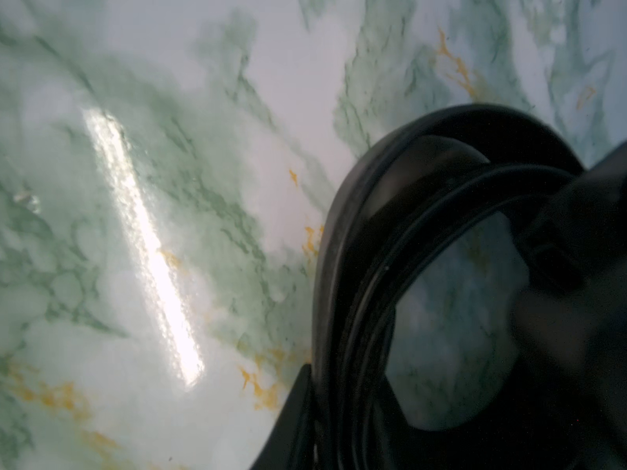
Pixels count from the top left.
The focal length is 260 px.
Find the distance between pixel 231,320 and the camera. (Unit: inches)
4.1 inches.
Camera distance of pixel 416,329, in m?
0.117 metres.
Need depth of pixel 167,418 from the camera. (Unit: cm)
10.5 centimetres.
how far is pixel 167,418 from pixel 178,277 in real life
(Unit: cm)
5.2 centimetres.
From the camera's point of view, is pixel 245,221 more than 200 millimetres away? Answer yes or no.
No.
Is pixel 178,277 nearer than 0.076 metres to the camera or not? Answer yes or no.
No.
